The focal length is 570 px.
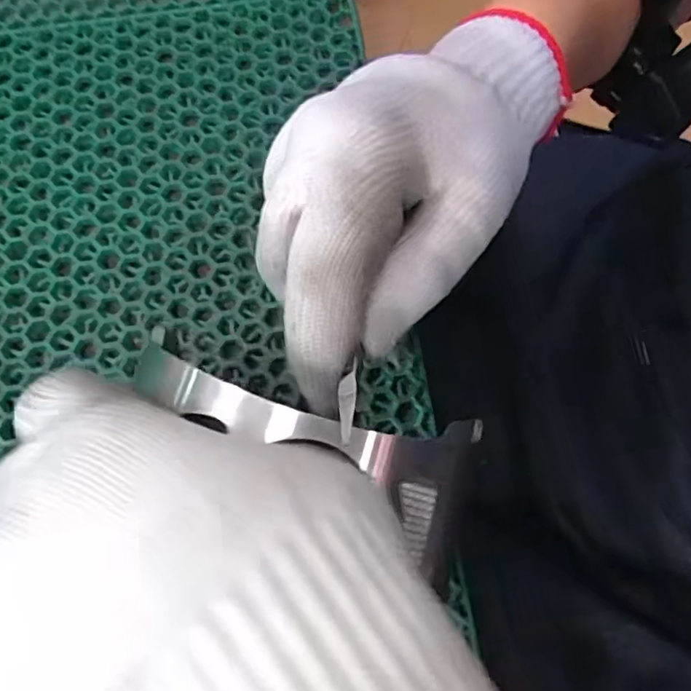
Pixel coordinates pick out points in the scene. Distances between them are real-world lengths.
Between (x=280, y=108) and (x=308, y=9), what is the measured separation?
0.218 feet

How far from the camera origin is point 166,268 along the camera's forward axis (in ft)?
0.917

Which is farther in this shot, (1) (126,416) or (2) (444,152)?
(2) (444,152)

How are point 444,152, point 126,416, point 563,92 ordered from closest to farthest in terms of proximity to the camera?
point 126,416 → point 444,152 → point 563,92

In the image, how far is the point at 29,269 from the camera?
286 millimetres

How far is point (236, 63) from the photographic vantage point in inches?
11.86

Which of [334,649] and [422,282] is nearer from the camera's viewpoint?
[334,649]

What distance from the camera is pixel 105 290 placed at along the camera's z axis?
0.281 meters

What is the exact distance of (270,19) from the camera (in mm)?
308

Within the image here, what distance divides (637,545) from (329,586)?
0.938 ft

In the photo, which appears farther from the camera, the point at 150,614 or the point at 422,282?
the point at 422,282

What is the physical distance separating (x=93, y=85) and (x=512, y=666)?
17.64 inches

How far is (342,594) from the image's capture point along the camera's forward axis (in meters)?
0.104

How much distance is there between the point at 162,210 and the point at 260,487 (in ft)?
0.674

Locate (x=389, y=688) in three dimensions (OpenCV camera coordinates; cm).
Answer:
(0.8, 5.2, 9.4)

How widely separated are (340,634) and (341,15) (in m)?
0.309

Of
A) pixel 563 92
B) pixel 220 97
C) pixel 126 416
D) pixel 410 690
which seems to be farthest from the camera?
pixel 220 97

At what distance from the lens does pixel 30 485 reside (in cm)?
12.3

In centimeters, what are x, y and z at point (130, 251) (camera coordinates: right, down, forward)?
(-10.0, -4.7, 28.4)

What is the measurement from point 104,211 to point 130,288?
4.3 cm

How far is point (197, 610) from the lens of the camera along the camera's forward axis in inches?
3.98

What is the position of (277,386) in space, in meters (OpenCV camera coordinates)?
(-0.028, 0.016, 0.264)

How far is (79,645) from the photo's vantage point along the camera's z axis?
10.3 cm
